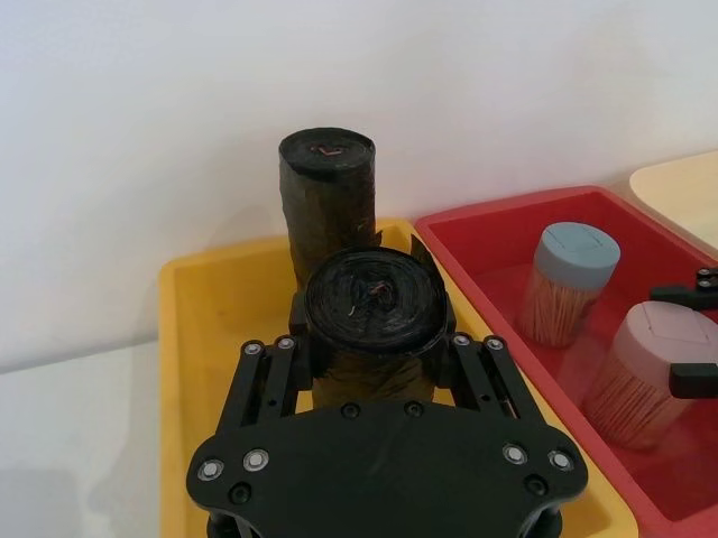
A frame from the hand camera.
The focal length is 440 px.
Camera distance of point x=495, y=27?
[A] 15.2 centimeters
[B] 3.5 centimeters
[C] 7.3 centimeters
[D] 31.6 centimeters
D
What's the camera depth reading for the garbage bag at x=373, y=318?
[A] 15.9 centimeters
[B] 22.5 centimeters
A
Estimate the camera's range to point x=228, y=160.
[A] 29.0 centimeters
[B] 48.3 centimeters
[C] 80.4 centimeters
A
